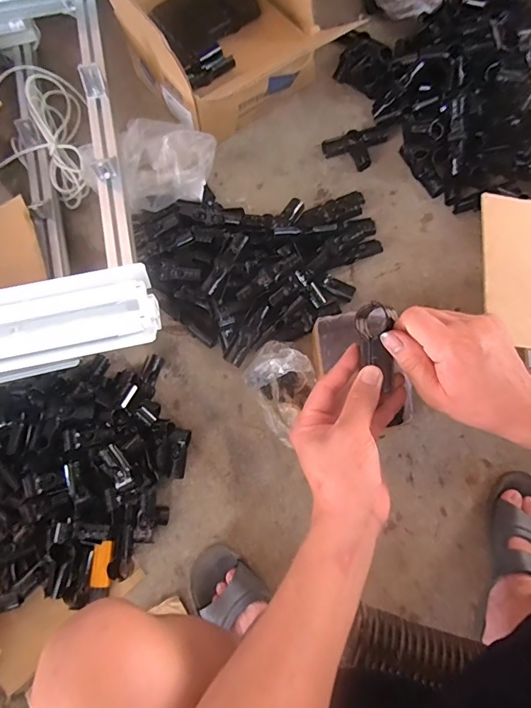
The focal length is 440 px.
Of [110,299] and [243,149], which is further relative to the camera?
[243,149]

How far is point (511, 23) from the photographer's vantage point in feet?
2.741

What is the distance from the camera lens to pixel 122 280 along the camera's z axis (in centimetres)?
64.9

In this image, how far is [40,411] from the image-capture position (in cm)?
75.3

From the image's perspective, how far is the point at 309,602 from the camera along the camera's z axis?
31.3 centimetres

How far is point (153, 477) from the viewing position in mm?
723

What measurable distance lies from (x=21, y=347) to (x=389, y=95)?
34.25 inches

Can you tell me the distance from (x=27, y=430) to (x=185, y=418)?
0.859ft

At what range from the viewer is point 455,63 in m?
0.862

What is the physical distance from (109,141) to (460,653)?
36.36 inches

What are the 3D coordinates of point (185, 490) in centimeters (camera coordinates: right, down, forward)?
(-13.5, 23.0, 73.7)

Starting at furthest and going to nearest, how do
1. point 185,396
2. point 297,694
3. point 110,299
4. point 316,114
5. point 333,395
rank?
1. point 316,114
2. point 185,396
3. point 110,299
4. point 333,395
5. point 297,694

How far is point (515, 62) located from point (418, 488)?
809 millimetres

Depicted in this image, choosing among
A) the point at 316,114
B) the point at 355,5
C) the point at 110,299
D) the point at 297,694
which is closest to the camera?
the point at 297,694

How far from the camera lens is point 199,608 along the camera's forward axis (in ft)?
2.241

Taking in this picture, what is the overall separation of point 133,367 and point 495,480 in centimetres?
66.1

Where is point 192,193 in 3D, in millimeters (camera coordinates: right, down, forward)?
(-146, -322, 881)

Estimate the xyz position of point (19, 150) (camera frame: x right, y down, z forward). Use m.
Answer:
(-0.528, -0.437, 0.943)

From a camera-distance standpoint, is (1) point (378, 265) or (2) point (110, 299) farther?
(1) point (378, 265)

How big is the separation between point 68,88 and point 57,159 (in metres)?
0.212

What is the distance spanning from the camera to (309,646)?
0.992 feet

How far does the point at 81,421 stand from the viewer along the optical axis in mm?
728
